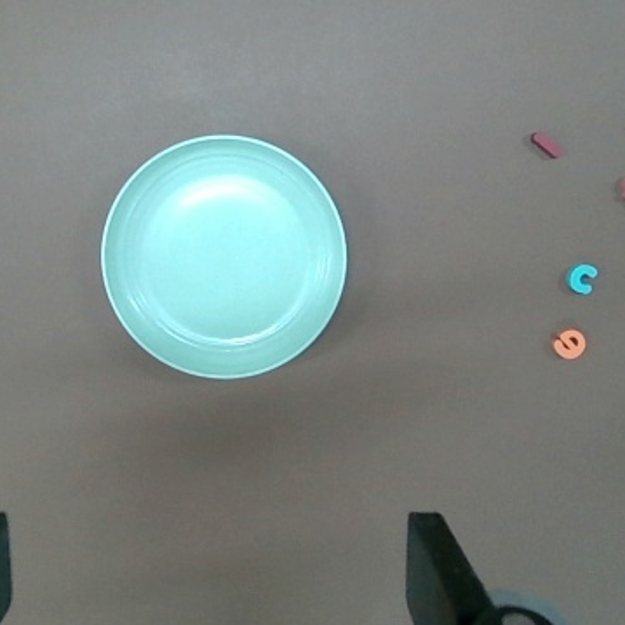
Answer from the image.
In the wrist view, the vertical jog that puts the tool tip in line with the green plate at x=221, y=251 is 4 centimetres up.
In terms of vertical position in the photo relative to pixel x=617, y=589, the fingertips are further up.
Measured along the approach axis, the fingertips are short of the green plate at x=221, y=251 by 40 centimetres.
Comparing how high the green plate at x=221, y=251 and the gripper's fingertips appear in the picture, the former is higher.
